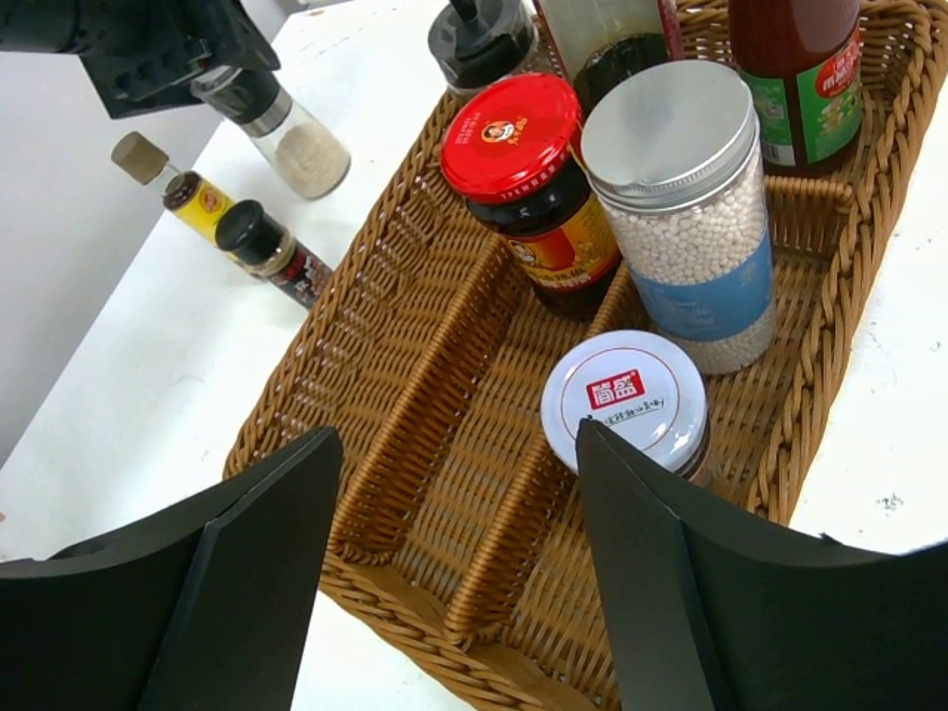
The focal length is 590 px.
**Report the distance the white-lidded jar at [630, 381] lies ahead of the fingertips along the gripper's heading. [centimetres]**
~5.4 cm

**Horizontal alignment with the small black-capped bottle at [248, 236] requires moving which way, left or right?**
left

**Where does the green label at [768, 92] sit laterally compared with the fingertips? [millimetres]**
right 146 mm

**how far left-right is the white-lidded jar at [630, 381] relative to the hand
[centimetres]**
right 6.3 cm

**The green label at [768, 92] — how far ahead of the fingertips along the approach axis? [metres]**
~0.194 m

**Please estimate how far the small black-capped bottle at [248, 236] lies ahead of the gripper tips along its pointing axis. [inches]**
~9.1 in

